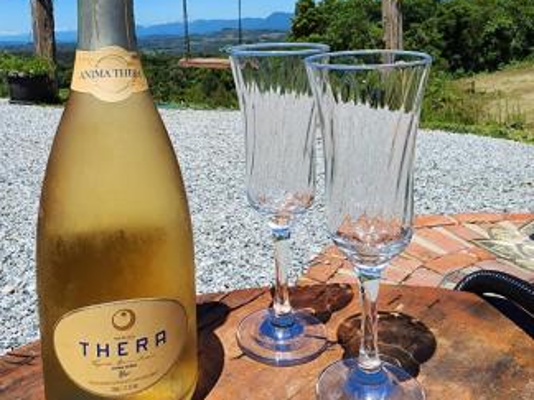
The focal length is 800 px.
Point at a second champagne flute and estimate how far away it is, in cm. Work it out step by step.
Location: (279, 185)
Edges: (276, 43), (285, 362)
Apparent size = sqrt((285 - 276)^2 + (362 - 43)^2) = 319 px
Actual size: about 19.6 cm
Depth = focal length * actual size / apparent size = 800 * 19.6 / 319 = 49.2 cm
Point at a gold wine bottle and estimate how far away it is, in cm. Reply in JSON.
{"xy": [111, 200], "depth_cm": 42.9}
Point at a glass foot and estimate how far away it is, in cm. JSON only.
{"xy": [371, 399], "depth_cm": 43.7}
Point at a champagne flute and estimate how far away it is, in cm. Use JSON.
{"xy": [370, 216], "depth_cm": 42.7}
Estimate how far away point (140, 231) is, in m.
0.430
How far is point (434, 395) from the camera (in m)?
0.443
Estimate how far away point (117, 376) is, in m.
0.394
